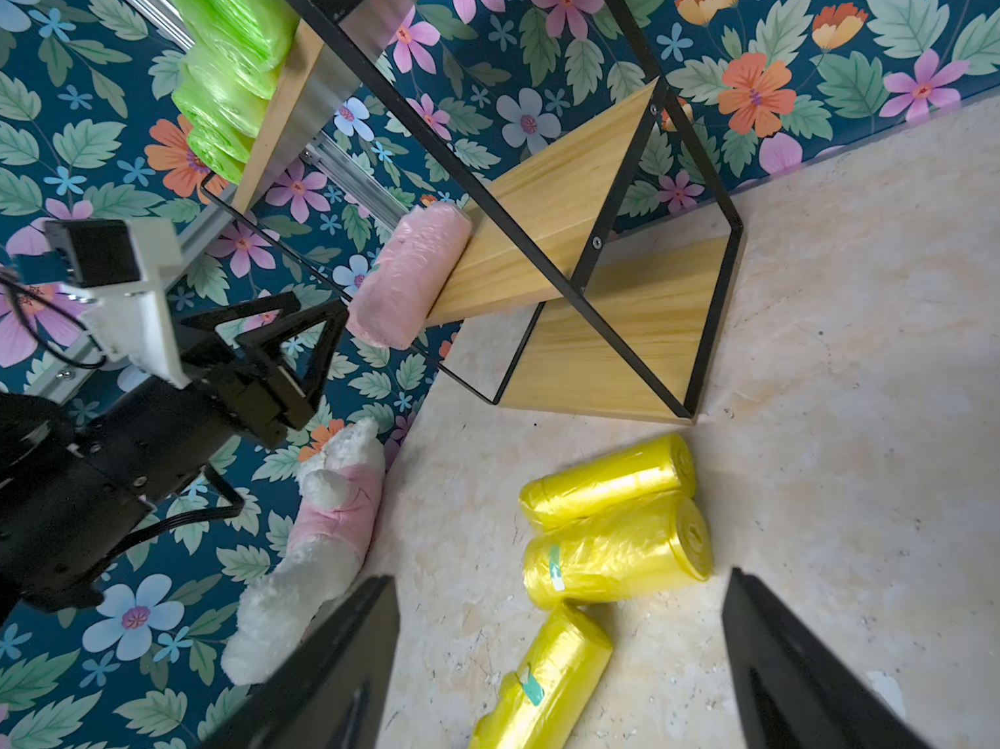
What's the overall length of the pink trash-bag roll at pixel (x=389, y=307)? I need it in cm. No need to be exact. Answer in JSON. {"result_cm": 15}
hey which is further back, the yellow roll at pixel (x=547, y=692) or the pink trash-bag roll at pixel (x=389, y=307)
Answer in JSON. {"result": "pink trash-bag roll"}
